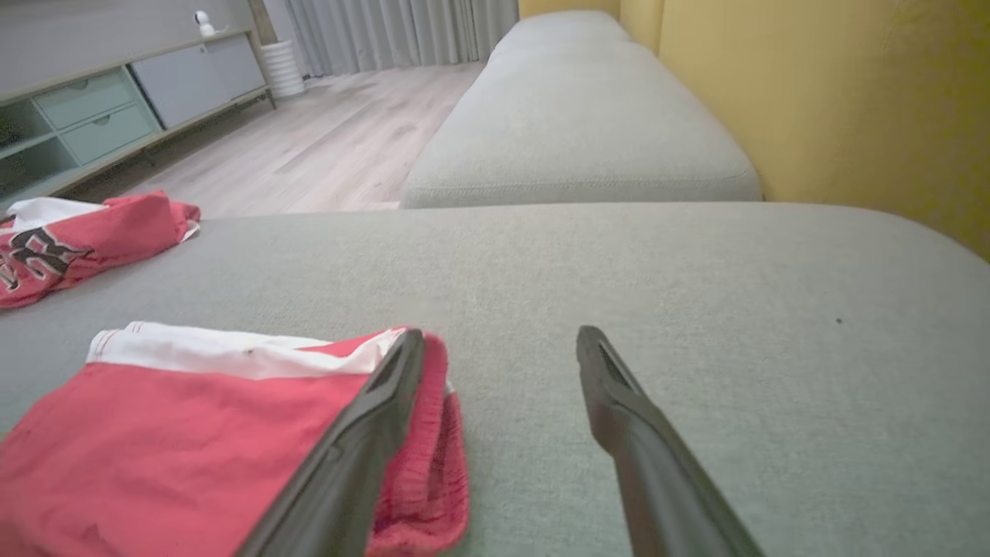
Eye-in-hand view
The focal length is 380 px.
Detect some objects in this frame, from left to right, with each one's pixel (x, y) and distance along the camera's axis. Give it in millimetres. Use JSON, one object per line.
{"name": "red and white garment", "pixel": [167, 440], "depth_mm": 218}
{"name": "white ribbed pot", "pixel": [279, 58], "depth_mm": 2729}
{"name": "gray curtain", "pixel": [335, 36], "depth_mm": 3304}
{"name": "gray yellow sofa", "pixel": [827, 367], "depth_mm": 222}

